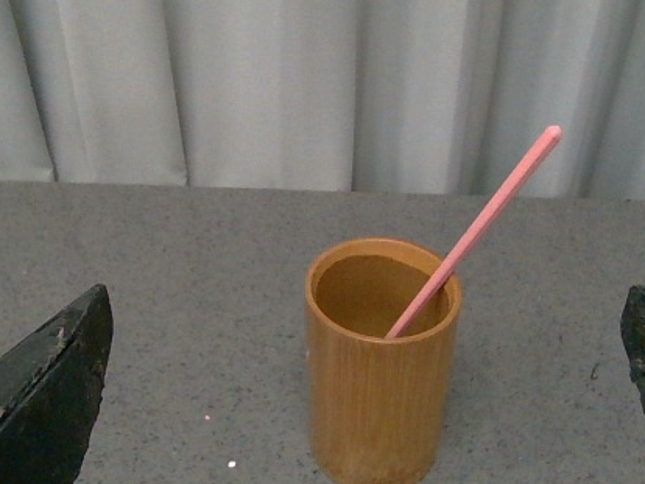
L/R of the holder seen at <379, 366> w.r.t. gripper	Right
tool tip to the holder seen at <379, 366> along axis	13.7 cm
